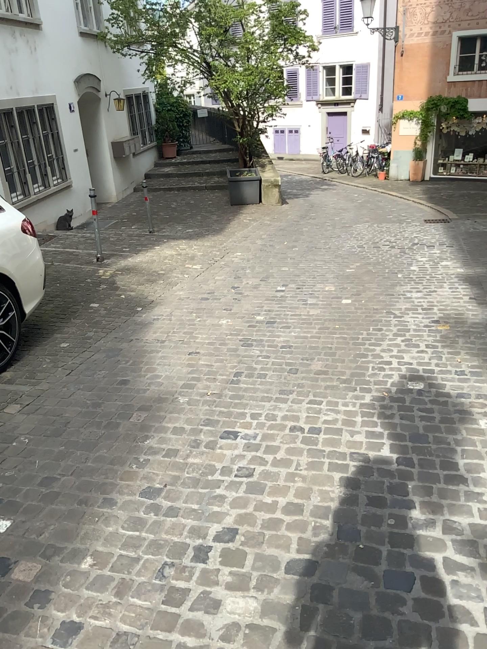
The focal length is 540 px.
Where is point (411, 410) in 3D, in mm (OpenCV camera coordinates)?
(907, 503, 2906)

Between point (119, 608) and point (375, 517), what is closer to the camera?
point (119, 608)

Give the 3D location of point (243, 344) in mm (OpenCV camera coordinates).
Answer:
(8, 203, 3992)

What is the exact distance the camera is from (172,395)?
10.8ft

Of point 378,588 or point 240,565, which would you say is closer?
point 378,588

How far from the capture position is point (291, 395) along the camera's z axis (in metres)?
3.19

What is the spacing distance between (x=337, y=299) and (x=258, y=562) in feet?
10.5

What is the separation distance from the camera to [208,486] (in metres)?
2.40

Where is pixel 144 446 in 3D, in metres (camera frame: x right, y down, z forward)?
(-0.50, 0.66, 2.75)

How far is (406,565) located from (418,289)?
3465 millimetres

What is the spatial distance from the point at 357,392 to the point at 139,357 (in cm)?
160

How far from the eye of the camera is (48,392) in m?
3.40

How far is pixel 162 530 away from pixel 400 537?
36.3 inches

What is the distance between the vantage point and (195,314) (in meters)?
4.70

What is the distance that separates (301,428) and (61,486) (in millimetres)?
1207

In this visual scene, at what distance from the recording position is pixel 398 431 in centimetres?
272

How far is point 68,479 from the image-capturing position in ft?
8.22

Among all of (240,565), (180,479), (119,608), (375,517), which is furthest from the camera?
(180,479)

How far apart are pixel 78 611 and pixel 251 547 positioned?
0.63 meters

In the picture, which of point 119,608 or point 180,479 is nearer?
point 119,608

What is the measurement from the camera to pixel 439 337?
12.8ft

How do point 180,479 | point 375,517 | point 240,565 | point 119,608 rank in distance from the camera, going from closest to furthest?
point 119,608
point 240,565
point 375,517
point 180,479

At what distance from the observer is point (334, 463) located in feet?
8.19
